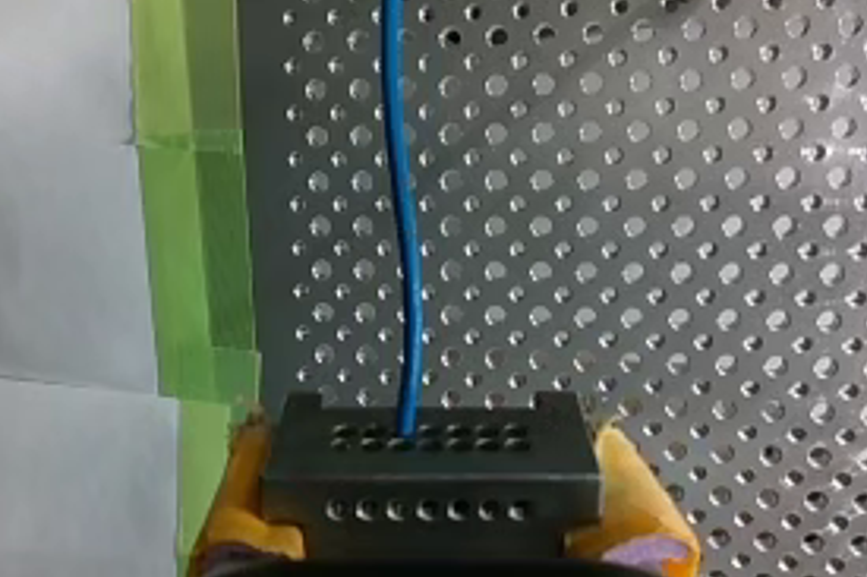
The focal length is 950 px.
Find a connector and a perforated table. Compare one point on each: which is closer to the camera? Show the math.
Connector: pixel (430, 474), depth: about 11.6 cm
Perforated table: pixel (849, 320), depth: about 40.0 cm
Compare the depths: 11.6 < 40.0
Closer: connector
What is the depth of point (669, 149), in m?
0.400
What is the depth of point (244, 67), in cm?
42.2
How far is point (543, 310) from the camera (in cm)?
42.4
